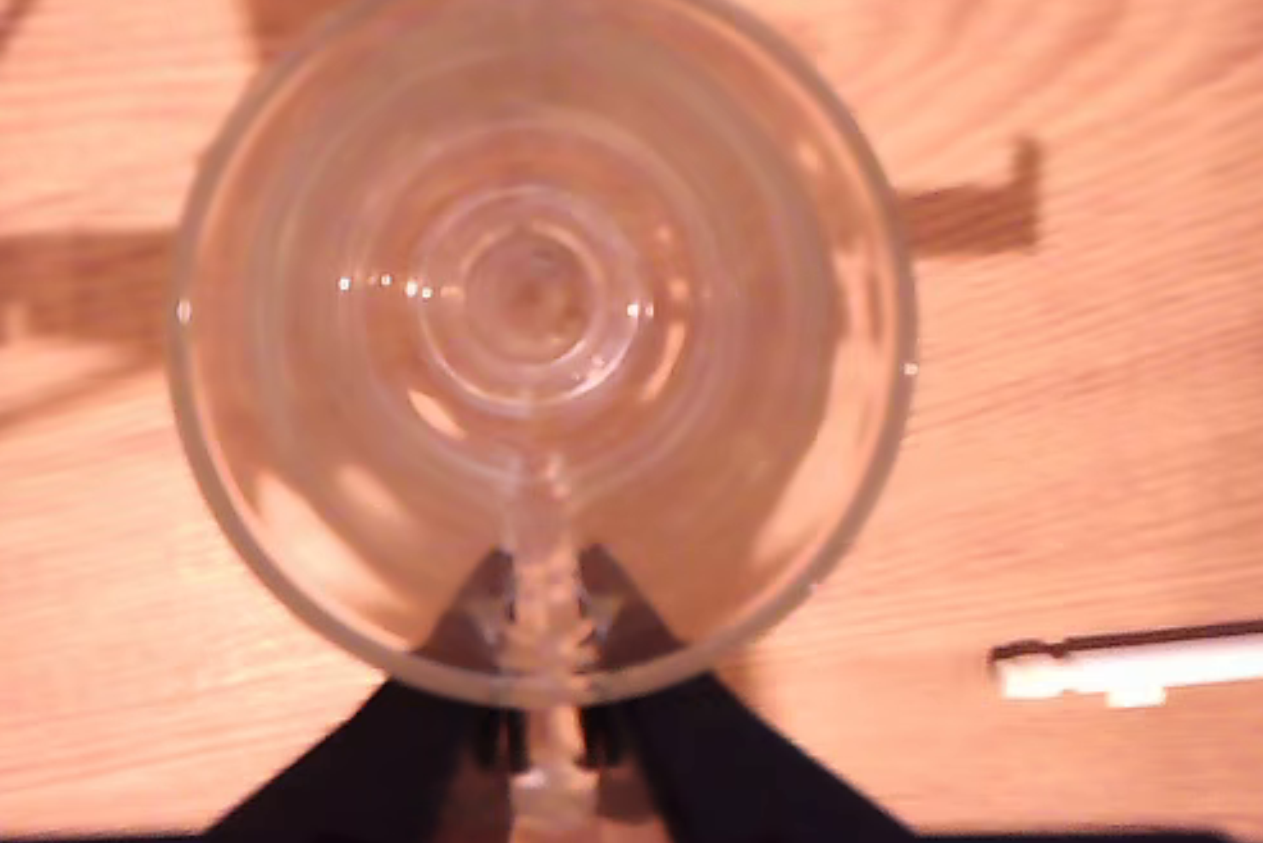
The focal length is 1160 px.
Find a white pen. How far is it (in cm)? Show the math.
Pixel: (1151, 667)
Opposite edges: (1149, 640), (1153, 702)
Apparent size = √((1153 - 1149)² + (702 - 640)²) = 62 px
Actual size ≈ 1.2 cm
Distance from the camera = focal length · actual size / apparent size = 1160 · 1.2 / 62 = 22.5 cm
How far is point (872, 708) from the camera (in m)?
0.223
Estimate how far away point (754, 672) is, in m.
0.222
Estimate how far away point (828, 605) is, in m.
0.220
